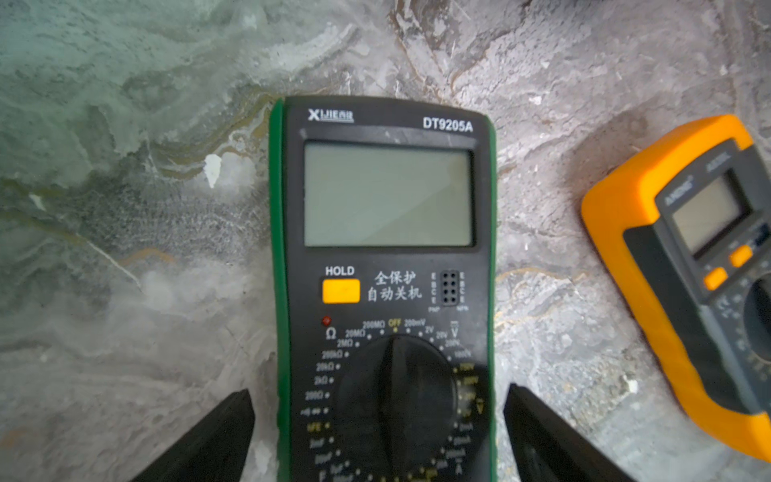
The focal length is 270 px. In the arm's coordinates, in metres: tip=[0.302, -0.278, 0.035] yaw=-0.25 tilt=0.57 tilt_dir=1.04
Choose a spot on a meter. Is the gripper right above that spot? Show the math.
Meter: pixel (384, 168)
Spot straight below the gripper: (379, 399)
Gap right in the image ≈ 0.000 m
Gap up in the image ≈ 0.074 m
Image right, in the arm's axes = (cos(yaw), sin(yaw)) = (cos(-0.25), sin(-0.25)) = (0.969, -0.247)
Image up, in the arm's axes = (-sin(yaw), cos(yaw)) = (0.247, 0.969)
Move = gap right * image right + gap up * image up = 0.000 * (0.969, -0.247) + 0.074 * (0.247, 0.969) = (0.018, 0.072) m
Goal = tip + move = (0.302, -0.278) + (0.018, 0.072) = (0.320, -0.206) m
Distance to move = sqrt(0.018^2 + 0.072^2) = 0.074 m
Lined up (within 0.02 m)? 0.074 >= 0.02, so no
